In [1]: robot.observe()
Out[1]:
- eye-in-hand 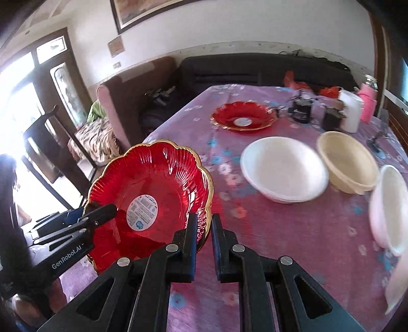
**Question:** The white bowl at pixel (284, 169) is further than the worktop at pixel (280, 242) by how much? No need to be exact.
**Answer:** Approximately 69 millimetres.

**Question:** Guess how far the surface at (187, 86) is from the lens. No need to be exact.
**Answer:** Approximately 1423 millimetres.

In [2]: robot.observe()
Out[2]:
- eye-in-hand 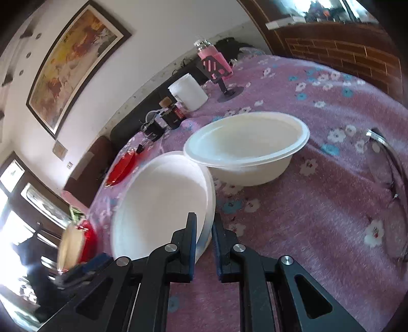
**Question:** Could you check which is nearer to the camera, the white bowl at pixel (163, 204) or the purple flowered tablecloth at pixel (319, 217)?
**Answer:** The purple flowered tablecloth.

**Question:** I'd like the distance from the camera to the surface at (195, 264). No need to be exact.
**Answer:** Approximately 150 millimetres.

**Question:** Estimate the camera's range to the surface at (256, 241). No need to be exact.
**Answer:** Approximately 131 millimetres.

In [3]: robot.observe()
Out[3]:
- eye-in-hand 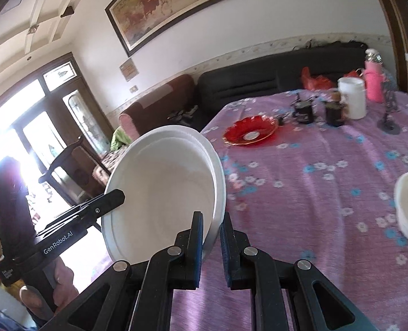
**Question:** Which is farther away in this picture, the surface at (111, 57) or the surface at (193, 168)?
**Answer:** The surface at (111, 57).

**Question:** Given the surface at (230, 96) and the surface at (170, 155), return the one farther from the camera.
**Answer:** The surface at (230, 96).

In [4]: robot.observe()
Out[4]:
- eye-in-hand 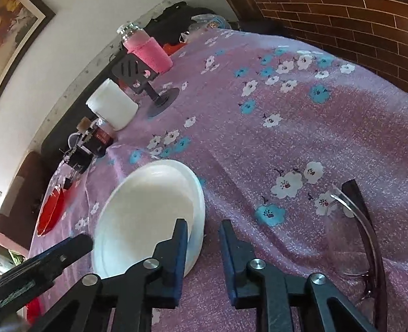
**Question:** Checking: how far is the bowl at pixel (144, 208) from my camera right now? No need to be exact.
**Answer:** Approximately 193 millimetres.

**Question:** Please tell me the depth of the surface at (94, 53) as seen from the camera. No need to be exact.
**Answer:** Approximately 1293 millimetres.

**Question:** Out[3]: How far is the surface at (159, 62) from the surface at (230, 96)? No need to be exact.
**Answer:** Approximately 1095 millimetres.

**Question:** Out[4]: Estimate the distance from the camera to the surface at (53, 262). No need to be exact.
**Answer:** Approximately 109 millimetres.

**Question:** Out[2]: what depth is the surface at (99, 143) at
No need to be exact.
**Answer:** Approximately 1626 millimetres.

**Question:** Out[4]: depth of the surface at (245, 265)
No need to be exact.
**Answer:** Approximately 77 millimetres.

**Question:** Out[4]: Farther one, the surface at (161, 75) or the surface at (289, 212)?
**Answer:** The surface at (161, 75).

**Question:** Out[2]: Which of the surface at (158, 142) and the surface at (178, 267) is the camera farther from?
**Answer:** The surface at (158, 142).

